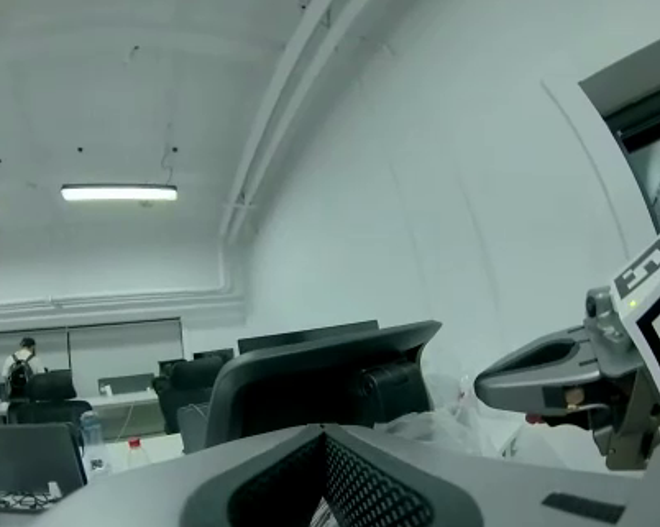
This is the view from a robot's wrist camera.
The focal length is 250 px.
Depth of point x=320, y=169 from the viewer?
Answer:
1.93 m
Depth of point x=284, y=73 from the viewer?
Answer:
1.40 m
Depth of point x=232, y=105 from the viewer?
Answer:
2.11 m
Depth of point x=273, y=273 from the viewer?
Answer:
2.83 m
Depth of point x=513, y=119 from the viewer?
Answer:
0.75 m
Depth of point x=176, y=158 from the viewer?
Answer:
2.48 m
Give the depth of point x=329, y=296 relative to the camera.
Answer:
1.82 m
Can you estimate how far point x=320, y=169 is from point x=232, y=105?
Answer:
1.16 m
